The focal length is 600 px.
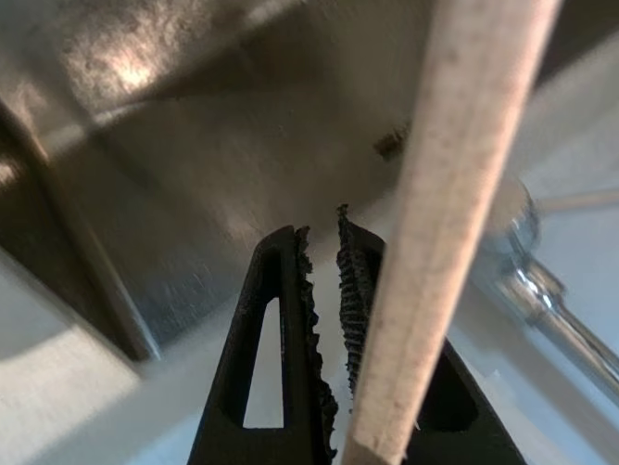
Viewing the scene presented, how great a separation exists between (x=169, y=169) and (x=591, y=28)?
1.228 feet

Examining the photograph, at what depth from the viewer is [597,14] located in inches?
20.91

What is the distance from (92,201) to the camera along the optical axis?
1.481ft

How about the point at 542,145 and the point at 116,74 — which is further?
the point at 542,145

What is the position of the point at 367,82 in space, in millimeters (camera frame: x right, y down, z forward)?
(45, -123, 500)

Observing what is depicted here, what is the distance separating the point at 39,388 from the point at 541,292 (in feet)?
1.13

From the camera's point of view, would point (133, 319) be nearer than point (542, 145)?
Yes

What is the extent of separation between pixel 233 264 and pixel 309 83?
0.566ft

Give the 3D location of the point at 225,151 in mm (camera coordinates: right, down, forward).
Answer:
(-68, -64, 473)

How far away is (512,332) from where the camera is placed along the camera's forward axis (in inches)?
19.57

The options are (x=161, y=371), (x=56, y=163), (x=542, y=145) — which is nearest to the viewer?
(x=161, y=371)

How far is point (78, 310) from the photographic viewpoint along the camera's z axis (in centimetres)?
30.7

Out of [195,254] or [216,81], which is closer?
[195,254]

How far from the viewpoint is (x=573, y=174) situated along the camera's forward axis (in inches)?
22.80

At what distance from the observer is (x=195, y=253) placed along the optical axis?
43.0cm

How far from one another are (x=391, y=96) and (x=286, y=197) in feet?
0.41

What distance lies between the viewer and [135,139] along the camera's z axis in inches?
18.94

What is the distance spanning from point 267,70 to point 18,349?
1.058ft

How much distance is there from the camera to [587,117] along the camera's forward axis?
0.59 metres

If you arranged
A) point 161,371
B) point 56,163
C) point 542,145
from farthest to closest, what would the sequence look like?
point 542,145 → point 56,163 → point 161,371

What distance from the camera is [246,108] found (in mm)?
491

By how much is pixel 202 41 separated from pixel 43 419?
331mm

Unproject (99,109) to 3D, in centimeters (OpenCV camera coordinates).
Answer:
(-17.5, -10.2, 48.3)
